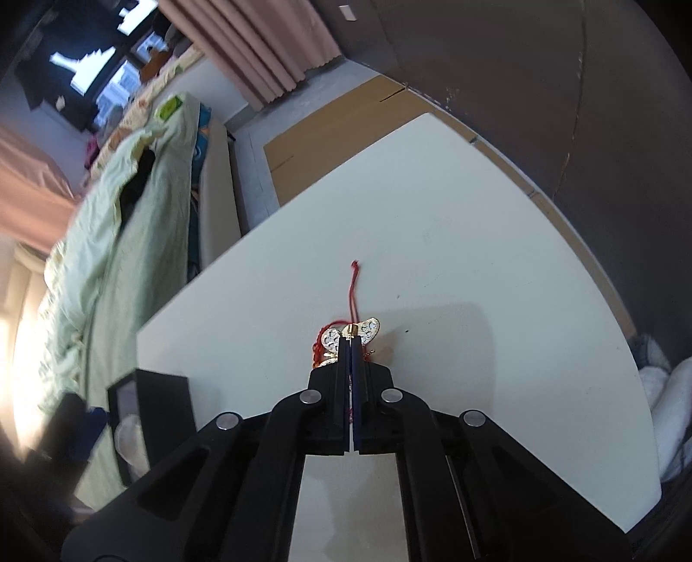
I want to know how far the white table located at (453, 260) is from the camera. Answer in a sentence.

The camera is 14.8 centimeters from the white table located at (453, 260).

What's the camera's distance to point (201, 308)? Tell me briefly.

Roughly 23.5 centimeters.

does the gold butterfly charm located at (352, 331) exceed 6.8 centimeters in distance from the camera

Yep

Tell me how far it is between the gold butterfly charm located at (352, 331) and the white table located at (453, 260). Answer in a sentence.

I'd say 7.2 centimeters.

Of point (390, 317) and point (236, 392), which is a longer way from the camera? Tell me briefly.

Looks like point (236, 392).

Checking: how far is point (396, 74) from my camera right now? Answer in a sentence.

I'd estimate 87.0 centimeters.

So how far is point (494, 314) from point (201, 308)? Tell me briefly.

About 24.9 centimeters apart.

